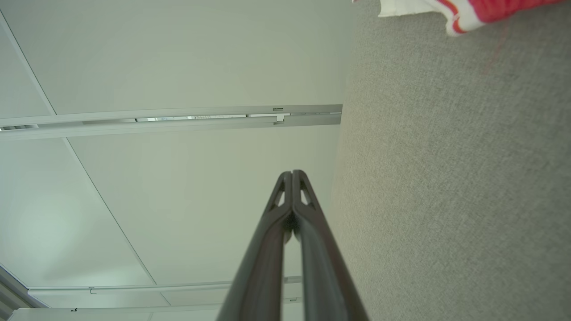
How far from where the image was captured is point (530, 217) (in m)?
0.111

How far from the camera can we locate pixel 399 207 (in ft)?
0.753

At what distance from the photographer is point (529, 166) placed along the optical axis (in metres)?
0.110

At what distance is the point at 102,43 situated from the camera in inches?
21.67

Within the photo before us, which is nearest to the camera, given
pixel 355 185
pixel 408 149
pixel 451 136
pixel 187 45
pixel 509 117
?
pixel 509 117

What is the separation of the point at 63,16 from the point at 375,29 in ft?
2.436

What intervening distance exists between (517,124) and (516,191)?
0.122 feet

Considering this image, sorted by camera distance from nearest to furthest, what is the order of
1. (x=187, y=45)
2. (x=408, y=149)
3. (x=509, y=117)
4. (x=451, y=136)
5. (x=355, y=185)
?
(x=509, y=117) < (x=451, y=136) < (x=408, y=149) < (x=355, y=185) < (x=187, y=45)

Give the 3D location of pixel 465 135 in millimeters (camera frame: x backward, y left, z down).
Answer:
(-148, -123, -16)

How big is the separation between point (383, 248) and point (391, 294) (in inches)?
2.03

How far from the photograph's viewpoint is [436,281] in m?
0.181

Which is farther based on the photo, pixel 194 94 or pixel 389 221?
pixel 194 94

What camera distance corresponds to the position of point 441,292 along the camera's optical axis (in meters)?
0.176

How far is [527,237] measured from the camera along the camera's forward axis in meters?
0.113

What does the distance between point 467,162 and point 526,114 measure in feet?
0.146

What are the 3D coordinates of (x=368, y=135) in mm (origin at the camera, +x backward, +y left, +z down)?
(-299, -113, -32)

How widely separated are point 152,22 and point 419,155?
2.172 feet

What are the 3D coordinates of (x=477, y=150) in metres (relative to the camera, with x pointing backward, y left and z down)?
(-0.140, -0.124, -0.006)

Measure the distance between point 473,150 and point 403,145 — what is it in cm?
7.7

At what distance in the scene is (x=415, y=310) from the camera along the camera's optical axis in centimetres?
20.9

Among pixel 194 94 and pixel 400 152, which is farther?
pixel 194 94

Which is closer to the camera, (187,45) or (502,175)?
(502,175)

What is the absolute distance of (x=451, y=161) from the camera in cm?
16.0
